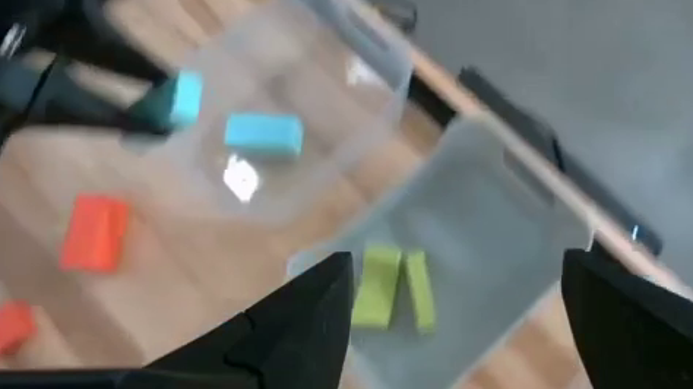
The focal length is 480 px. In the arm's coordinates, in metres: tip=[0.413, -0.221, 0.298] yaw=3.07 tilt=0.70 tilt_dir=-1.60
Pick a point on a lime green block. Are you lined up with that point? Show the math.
Lime green block: at (372, 312)
Going straight down, the gripper lands at: (442, 334)
Gap right in the image ≈ -0.056 m
Gap up in the image ≈ 0.016 m
Image right, in the arm's axes = (cos(yaw), sin(yaw)) = (cos(3.07), sin(3.07)) = (-0.997, 0.072)
Image up, in the arm's axes = (-sin(yaw), cos(yaw)) = (-0.072, -0.997)
Move = gap right · image right + gap up · image up = -0.056 · (-0.997, 0.072) + 0.016 · (-0.072, -0.997) = (0.055, -0.020) m
Goal = tip + move = (0.413, -0.221) + (0.055, -0.020) = (0.468, -0.241) m
Length of the move = √(0.055² + (-0.020)²) = 0.059 m
Lined up (within 0.02 m)? 0.059 ≥ 0.02, so no
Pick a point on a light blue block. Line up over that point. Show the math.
Light blue block: at (258, 133)
Going straight down, the gripper lands at: (442, 334)
Gap right in the image ≈ -0.160 m
Gap up in the image ≈ 0.166 m
Image right, in the arm's axes = (cos(yaw), sin(yaw)) = (cos(3.07), sin(3.07)) = (-0.997, 0.072)
Image up, in the arm's axes = (-sin(yaw), cos(yaw)) = (-0.072, -0.997)
Move = gap right · image right + gap up · image up = -0.160 · (-0.997, 0.072) + 0.166 · (-0.072, -0.997) = (0.148, -0.177) m
Goal = tip + move = (0.413, -0.221) + (0.148, -0.177) = (0.561, -0.398) m
Length of the move = √(0.148² + (-0.177)²) = 0.231 m
Lined up already (within 0.02 m)? 0.231 ≥ 0.02, so no
